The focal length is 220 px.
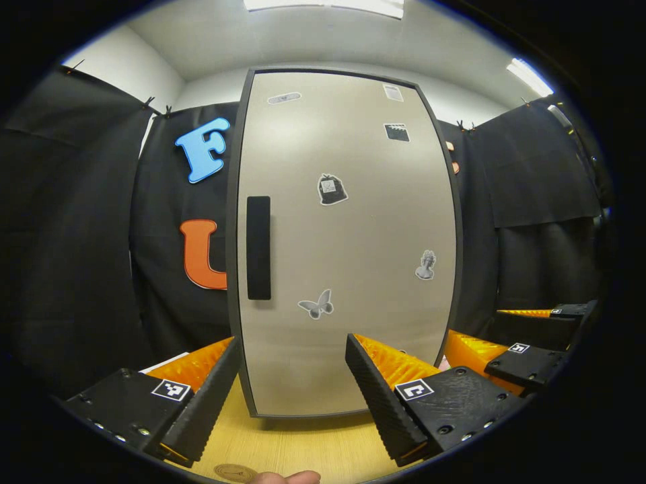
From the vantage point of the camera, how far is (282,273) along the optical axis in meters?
0.280

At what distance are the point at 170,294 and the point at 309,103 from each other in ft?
2.717

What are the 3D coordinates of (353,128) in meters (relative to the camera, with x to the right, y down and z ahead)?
(0.056, -0.211, 0.307)

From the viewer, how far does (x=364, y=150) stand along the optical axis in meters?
0.308

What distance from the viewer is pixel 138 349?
515mm

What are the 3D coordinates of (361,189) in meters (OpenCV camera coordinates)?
(0.058, -0.087, 0.304)

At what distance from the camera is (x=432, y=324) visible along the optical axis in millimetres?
314

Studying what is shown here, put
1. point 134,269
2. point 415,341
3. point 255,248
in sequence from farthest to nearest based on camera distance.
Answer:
point 134,269 → point 415,341 → point 255,248

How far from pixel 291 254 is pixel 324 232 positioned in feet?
0.184

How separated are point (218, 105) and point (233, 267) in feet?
3.279

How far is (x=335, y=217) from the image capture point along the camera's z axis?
0.970ft

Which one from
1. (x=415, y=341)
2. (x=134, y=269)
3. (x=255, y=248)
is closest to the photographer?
(x=255, y=248)

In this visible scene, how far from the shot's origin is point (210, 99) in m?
0.755

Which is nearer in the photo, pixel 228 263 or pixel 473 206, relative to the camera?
pixel 228 263

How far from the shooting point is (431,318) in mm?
314

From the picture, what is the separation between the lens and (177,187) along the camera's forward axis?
0.695 metres

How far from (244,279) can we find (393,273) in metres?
0.213

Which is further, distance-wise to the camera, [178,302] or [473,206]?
[473,206]

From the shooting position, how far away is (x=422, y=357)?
311 mm

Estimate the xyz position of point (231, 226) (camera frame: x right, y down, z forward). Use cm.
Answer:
(-12.2, -2.3, 27.0)

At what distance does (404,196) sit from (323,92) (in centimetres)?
25.9

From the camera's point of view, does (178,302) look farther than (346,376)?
Yes

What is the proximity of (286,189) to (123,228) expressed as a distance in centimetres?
74.5
